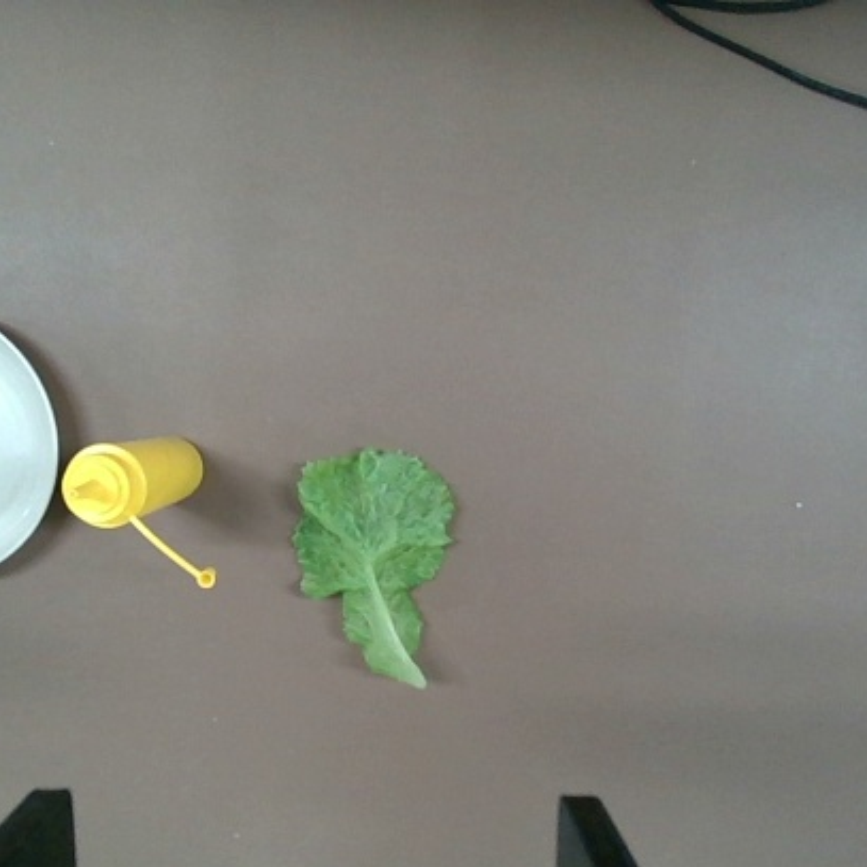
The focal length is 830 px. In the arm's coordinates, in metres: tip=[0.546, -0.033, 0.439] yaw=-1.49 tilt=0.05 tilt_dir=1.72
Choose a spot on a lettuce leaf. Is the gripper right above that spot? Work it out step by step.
Lettuce leaf: at (369, 537)
Where the gripper would land: (386, 527)
Error right in the picture: about -0.012 m
Error up in the picture: about -0.007 m
Picture right, in the arm's axes = (cos(yaw), sin(yaw)) = (cos(-1.49), sin(-1.49)) = (0.081, -0.997)
Picture up, in the arm's axes = (-sin(yaw), cos(yaw)) = (0.997, 0.081)
Move = error right * picture right + error up * picture up = -0.012 * (0.081, -0.997) + (-0.007) * (0.997, 0.081) = (-0.008, 0.011) m
Target = tip + move = (0.546, -0.033) + (-0.008, 0.011) = (0.538, -0.022) m
Length of the move = sqrt((-0.008)^2 + 0.011^2) = 0.014 m
Lined up (within 0.02 m)? 0.014 < 0.02, so yes
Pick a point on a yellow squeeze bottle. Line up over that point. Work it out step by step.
Yellow squeeze bottle: at (113, 484)
Where the gripper would land: (386, 527)
Error right in the picture: about -0.149 m
Error up in the picture: about 0.042 m
Picture right, in the arm's axes = (cos(yaw), sin(yaw)) = (cos(-1.49), sin(-1.49)) = (0.081, -0.997)
Picture up, in the arm's axes = (-sin(yaw), cos(yaw)) = (0.997, 0.081)
Move = error right * picture right + error up * picture up = -0.149 * (0.081, -0.997) + 0.042 * (0.997, 0.081) = (0.030, 0.152) m
Target = tip + move = (0.546, -0.033) + (0.030, 0.152) = (0.576, 0.119) m
Length of the move = sqrt(0.030^2 + 0.152^2) = 0.155 m
Lined up before moving (within 0.02 m)? 0.155 >= 0.02, so no
